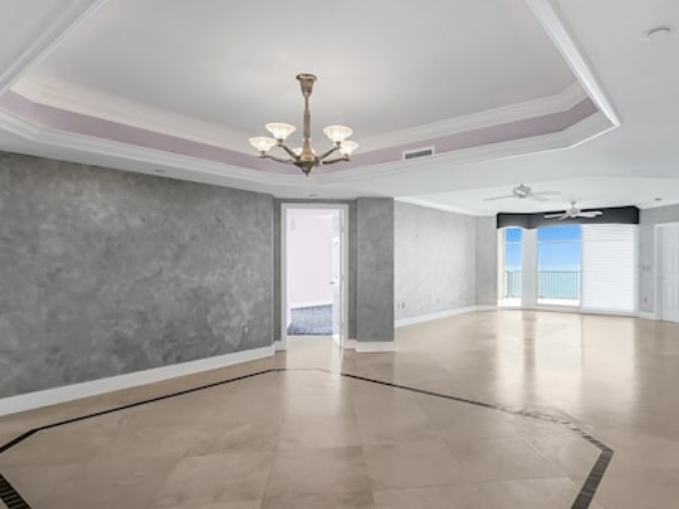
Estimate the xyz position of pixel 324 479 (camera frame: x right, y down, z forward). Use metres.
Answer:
(-0.09, 1.49, 2.75)

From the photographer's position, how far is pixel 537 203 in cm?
949

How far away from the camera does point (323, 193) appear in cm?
637

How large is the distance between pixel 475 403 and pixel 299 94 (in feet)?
11.2

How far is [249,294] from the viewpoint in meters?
6.31

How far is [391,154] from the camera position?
4982mm

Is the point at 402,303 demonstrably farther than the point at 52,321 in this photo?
Yes

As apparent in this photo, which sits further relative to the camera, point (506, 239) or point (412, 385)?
point (506, 239)

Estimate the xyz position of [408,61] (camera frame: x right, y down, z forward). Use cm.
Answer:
(53, -144, 316)

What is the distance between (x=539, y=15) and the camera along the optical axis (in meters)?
1.75

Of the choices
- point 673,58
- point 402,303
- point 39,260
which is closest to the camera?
point 673,58

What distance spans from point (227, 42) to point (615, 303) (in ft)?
35.2

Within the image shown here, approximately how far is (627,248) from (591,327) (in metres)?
2.88

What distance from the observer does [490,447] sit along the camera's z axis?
310 cm

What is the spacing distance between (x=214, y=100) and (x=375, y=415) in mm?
3302

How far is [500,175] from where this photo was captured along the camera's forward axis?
492 centimetres

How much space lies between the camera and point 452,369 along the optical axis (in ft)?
17.8

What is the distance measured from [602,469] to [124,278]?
5.01 m

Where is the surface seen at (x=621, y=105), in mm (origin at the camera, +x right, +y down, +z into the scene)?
(1894, -999, 2652)

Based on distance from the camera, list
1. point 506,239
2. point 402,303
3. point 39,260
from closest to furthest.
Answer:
point 39,260 → point 402,303 → point 506,239

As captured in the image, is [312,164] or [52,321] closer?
[312,164]

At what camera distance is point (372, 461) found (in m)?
2.96

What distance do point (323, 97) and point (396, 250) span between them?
210 inches
